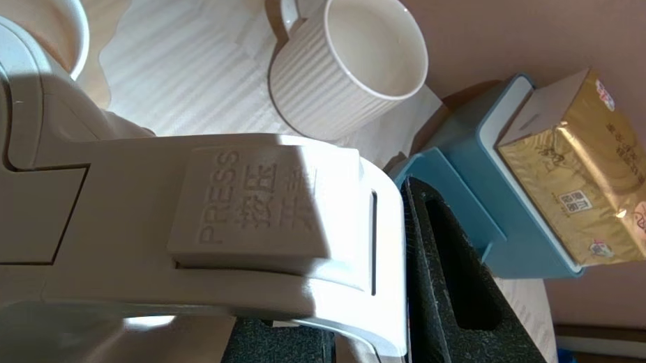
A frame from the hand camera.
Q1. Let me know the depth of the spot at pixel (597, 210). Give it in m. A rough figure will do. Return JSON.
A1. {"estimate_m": 0.34}

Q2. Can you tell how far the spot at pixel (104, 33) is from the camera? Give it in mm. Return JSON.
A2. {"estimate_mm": 300}

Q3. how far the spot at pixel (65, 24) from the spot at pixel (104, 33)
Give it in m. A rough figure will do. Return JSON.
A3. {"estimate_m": 0.09}

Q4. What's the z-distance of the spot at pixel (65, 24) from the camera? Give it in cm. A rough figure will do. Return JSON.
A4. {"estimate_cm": 22}

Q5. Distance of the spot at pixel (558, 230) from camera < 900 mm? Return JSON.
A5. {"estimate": true}

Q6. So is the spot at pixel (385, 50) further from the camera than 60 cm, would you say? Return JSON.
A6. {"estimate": false}

